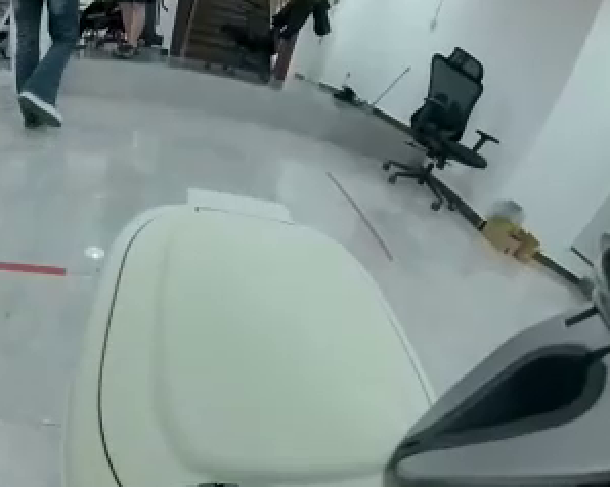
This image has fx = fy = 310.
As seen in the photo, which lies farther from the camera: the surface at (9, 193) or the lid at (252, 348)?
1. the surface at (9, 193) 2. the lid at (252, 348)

1

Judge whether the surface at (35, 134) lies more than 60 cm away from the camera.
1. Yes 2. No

1

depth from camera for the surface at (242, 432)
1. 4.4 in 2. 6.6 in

1

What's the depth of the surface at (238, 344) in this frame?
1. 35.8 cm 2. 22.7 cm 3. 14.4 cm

3

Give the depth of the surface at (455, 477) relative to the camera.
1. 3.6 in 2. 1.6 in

1

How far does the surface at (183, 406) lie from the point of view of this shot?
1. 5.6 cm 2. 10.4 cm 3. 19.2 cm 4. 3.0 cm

2

